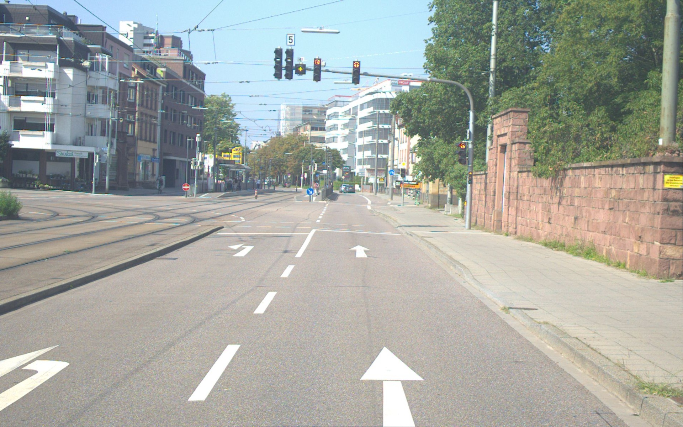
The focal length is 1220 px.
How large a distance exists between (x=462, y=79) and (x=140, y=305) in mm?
38844

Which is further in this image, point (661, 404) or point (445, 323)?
point (445, 323)

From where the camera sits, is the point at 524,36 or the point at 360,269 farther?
the point at 524,36

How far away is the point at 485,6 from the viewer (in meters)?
54.7

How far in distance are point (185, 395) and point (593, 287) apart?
1074 centimetres

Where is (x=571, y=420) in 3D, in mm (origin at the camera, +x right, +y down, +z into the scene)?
(1564, 1417, 8217)

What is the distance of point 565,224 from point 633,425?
21.5 meters

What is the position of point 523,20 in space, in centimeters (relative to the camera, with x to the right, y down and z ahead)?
(788, -800, 5201)

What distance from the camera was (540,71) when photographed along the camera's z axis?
52.8 metres

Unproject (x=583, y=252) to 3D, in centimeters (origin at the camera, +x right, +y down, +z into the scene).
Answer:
(524, 92, 2614)

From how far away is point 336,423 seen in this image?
8.08 meters

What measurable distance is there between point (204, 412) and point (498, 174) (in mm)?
36106

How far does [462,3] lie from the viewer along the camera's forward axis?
57317 millimetres

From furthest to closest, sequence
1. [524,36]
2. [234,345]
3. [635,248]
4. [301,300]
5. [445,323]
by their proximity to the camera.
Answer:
[524,36], [635,248], [301,300], [445,323], [234,345]

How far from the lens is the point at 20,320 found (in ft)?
46.3

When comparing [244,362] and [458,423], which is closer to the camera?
[458,423]

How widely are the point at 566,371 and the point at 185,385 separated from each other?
3248 millimetres

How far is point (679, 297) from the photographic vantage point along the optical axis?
17.3 m

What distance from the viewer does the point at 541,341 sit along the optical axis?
12.4 meters

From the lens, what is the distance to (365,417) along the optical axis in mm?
8284

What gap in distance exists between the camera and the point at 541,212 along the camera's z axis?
32933 mm

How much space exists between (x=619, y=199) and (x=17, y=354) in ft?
48.4

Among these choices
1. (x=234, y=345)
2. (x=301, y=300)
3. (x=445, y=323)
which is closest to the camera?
(x=234, y=345)
